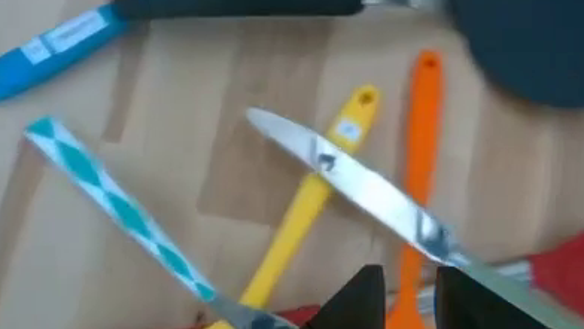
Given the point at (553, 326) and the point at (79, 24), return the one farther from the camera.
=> The point at (79, 24)
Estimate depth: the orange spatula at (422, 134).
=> About 9.9 inches
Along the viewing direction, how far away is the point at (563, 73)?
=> About 9.7 inches
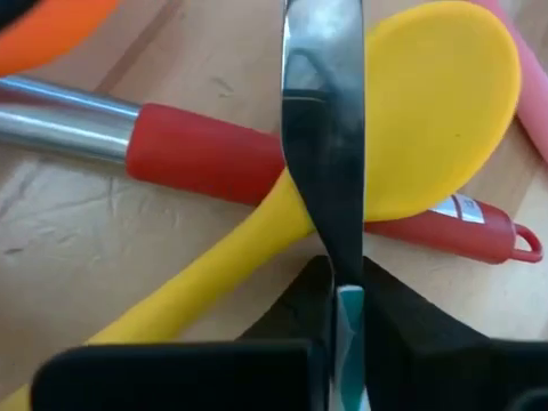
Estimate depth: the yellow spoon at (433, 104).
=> About 3.3 inches
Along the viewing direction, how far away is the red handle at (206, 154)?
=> About 3.4 inches
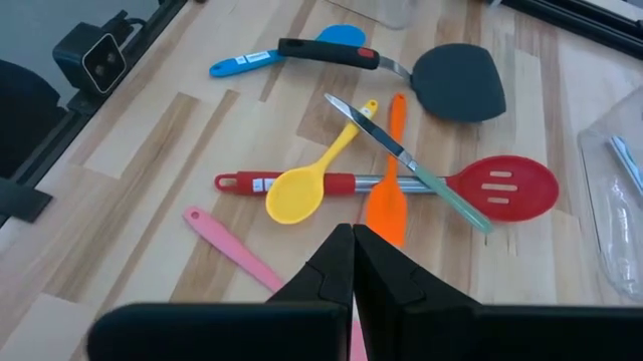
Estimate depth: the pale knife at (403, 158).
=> About 13.3 inches
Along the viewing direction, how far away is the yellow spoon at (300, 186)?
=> About 11.5 inches
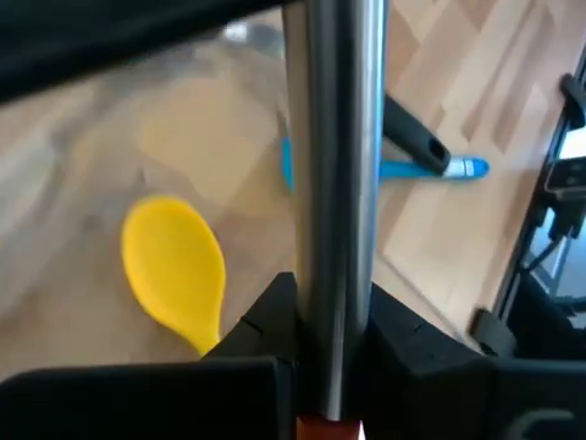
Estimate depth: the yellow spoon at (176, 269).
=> About 7.1 inches
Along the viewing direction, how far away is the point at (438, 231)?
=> About 11.9 inches
